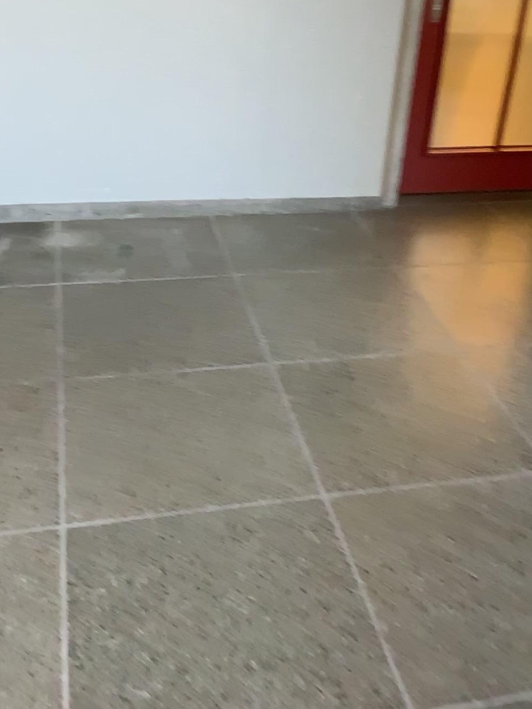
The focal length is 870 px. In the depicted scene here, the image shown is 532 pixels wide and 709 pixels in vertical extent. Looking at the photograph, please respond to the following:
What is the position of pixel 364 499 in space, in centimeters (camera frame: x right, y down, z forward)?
(27, 39, 237)

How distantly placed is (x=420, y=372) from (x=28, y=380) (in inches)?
50.5

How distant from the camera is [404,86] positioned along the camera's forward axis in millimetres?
3878

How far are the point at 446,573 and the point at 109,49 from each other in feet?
8.26

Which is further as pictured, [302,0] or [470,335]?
[302,0]

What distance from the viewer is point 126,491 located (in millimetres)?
2354

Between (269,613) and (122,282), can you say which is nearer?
(269,613)

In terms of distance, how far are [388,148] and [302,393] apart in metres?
1.69

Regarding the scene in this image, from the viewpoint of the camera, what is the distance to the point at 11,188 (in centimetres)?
379

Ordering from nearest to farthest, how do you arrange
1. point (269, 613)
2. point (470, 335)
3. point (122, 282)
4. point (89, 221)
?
point (269, 613), point (470, 335), point (122, 282), point (89, 221)

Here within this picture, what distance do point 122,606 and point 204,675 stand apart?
10.5 inches

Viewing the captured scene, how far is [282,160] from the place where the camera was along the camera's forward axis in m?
3.96

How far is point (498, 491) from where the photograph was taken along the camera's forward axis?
95.6 inches

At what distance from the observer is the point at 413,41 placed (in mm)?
3794

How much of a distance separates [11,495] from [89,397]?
0.48m

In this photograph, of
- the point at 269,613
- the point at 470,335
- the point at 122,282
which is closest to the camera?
the point at 269,613

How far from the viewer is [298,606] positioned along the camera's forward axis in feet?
6.75

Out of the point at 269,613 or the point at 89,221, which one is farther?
the point at 89,221

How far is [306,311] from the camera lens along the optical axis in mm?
3263

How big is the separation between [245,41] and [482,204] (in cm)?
146

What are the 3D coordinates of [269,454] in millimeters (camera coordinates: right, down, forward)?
(12, 286, 2522)

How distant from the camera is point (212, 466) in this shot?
8.08 ft

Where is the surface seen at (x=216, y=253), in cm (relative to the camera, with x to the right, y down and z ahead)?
(-21, -42, 365)
